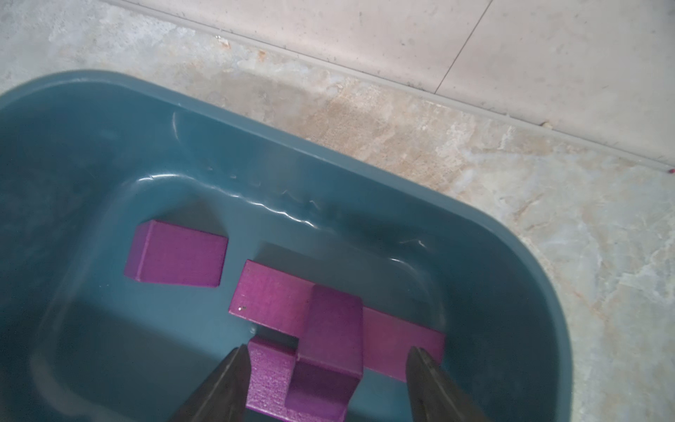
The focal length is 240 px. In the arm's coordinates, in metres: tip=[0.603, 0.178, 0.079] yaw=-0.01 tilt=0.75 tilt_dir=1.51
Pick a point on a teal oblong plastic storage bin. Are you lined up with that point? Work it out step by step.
Teal oblong plastic storage bin: pixel (475, 256)
Going straight down, the gripper lands at: (328, 347)
Gap right in the picture ≈ 0.068 m
Gap up in the picture ≈ 0.039 m
Picture right, in the arm's axes = (cos(yaw), sin(yaw)) = (cos(-0.01), sin(-0.01)) = (1.000, -0.010)
Picture up, in the arm's axes = (-sin(yaw), cos(yaw)) = (0.010, 1.000)
Move = gap right * picture right + gap up * picture up = 0.068 * (1.000, -0.010) + 0.039 * (0.010, 1.000) = (0.068, 0.038) m
New position = tip + move = (0.603, 0.178) + (0.068, 0.038) = (0.671, 0.216) m
Distance to move = sqrt(0.068^2 + 0.038^2) = 0.078 m
Lined up (within 0.02 m)? 0.078 >= 0.02, so no
